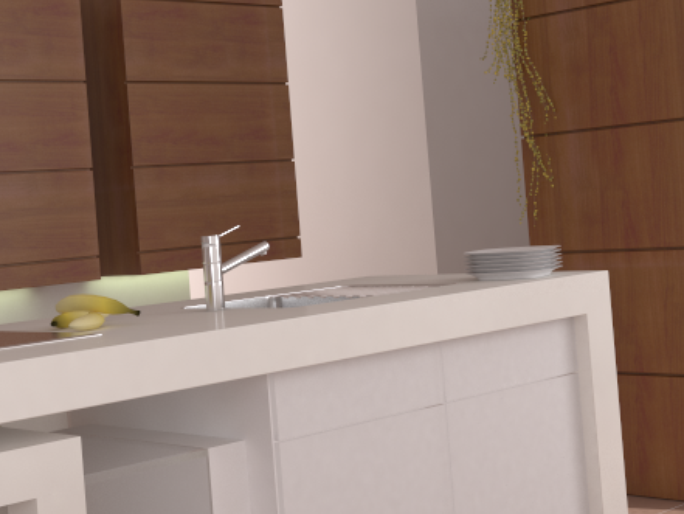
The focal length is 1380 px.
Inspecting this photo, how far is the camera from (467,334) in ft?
10.3

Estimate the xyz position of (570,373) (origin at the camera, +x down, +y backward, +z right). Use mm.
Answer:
(290, -3519, 568)

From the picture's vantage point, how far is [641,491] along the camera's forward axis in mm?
4570

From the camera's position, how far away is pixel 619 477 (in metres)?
3.57

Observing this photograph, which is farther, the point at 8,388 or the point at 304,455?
the point at 304,455

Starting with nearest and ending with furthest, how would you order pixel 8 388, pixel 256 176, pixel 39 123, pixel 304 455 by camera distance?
pixel 8 388
pixel 304 455
pixel 39 123
pixel 256 176

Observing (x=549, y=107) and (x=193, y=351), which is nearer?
(x=193, y=351)

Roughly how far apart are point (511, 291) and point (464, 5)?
4538 millimetres

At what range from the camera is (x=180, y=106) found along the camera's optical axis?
221 inches

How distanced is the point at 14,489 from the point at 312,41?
5737 mm

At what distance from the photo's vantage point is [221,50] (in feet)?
18.9

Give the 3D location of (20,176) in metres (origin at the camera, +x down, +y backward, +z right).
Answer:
(-0.30, -5.04, -1.19)

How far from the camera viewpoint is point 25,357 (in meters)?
2.32

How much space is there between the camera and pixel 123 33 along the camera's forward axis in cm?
540

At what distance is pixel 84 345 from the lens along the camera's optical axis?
2.48 metres

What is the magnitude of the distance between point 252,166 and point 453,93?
1933 mm

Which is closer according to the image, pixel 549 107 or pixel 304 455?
pixel 304 455

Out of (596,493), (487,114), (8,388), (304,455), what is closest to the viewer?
(8,388)

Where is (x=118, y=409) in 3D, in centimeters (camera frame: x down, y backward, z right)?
(35, -313, -51)

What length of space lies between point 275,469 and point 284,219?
3.28 m

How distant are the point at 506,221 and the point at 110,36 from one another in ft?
9.95

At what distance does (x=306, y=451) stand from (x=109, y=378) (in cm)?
55

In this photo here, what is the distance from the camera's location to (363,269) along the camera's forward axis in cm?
768
